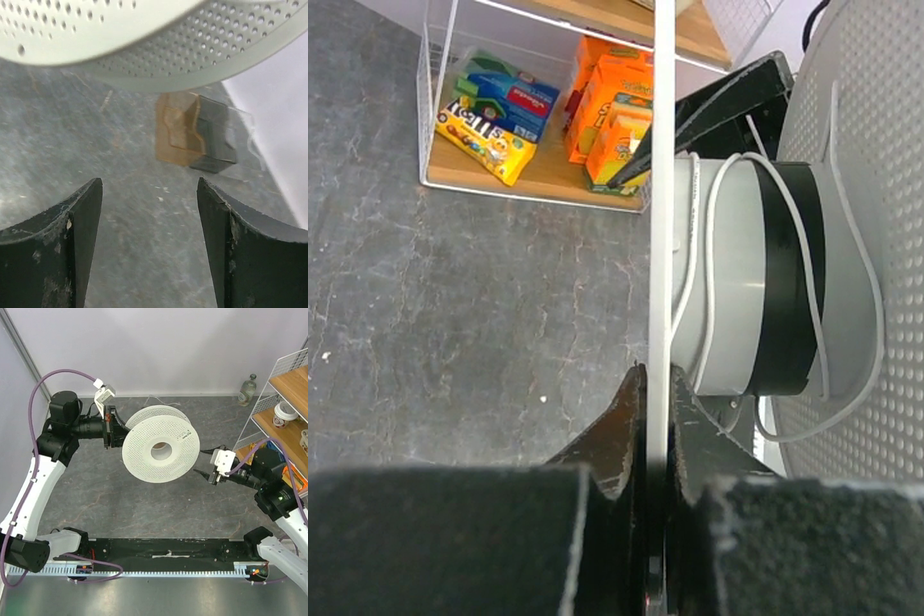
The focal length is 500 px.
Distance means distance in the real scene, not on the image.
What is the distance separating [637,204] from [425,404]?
408mm

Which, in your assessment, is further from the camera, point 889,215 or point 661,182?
point 889,215

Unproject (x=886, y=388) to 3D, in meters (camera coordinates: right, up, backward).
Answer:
(0.067, -0.020, -0.120)

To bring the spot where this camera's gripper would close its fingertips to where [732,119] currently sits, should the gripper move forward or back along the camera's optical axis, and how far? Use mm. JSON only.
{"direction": "forward", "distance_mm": 155}

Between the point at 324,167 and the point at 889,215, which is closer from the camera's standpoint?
the point at 889,215

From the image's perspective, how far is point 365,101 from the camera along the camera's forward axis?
652mm

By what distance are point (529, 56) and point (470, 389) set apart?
0.477 metres

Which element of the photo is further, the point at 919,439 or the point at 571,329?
the point at 571,329

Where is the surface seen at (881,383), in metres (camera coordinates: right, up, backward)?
(0.067, -0.019, -0.121)

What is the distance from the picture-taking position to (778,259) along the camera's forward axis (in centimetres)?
13.0

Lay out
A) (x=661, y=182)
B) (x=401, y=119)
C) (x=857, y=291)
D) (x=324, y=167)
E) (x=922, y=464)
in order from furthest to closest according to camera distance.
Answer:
(x=401, y=119), (x=324, y=167), (x=857, y=291), (x=922, y=464), (x=661, y=182)

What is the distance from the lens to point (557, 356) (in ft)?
1.887

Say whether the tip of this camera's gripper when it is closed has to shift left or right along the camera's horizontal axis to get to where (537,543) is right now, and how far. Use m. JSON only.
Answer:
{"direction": "left", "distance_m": 0.017}

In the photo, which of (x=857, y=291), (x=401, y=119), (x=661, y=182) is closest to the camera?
(x=661, y=182)

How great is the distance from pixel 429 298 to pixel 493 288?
0.069 meters

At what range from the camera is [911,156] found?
0.360 ft

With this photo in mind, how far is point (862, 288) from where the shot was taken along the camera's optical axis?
0.416ft

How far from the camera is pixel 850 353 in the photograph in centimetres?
13.2

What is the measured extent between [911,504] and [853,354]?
111 millimetres

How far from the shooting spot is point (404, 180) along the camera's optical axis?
0.616 metres

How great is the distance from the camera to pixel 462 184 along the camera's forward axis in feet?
2.092

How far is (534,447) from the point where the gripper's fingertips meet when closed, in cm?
39.5

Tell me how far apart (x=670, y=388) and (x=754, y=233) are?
4.7 centimetres

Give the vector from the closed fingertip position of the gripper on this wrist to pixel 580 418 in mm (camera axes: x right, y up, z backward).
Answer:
(-49, -100, -399)

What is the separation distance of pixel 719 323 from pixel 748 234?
0.025 m

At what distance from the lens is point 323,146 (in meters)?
0.595

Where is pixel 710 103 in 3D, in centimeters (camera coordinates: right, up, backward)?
(5.5, 11.9, -28.9)
